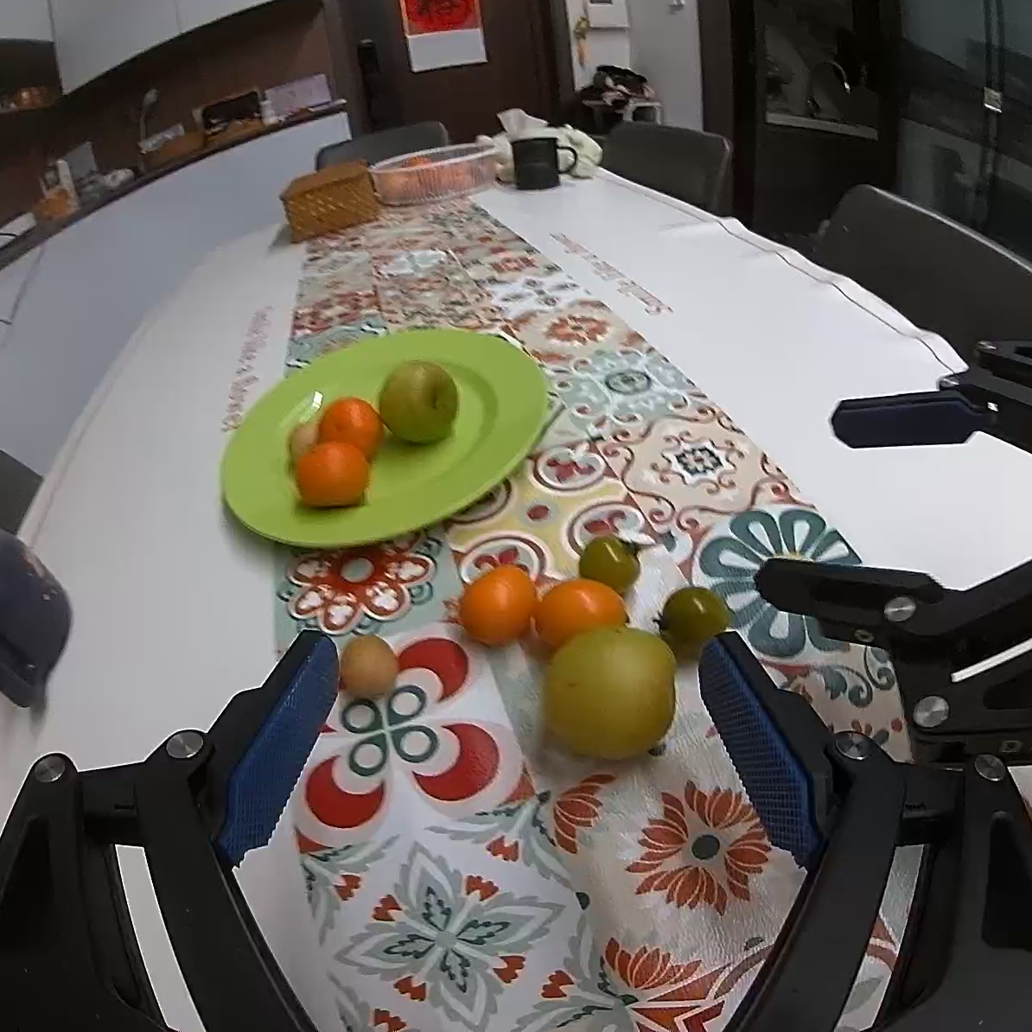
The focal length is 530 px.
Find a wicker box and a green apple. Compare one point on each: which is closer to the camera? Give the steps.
Wicker box: pixel (331, 199), depth: about 76.3 cm
Green apple: pixel (419, 402), depth: about 30.1 cm
Compare the depths: 30.1 < 76.3
Closer to the camera: green apple
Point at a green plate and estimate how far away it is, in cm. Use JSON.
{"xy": [439, 497], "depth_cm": 27.4}
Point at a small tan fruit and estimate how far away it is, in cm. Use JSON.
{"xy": [367, 665], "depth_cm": 20.3}
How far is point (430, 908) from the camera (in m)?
0.148
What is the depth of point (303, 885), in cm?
15.3
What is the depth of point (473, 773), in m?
0.187
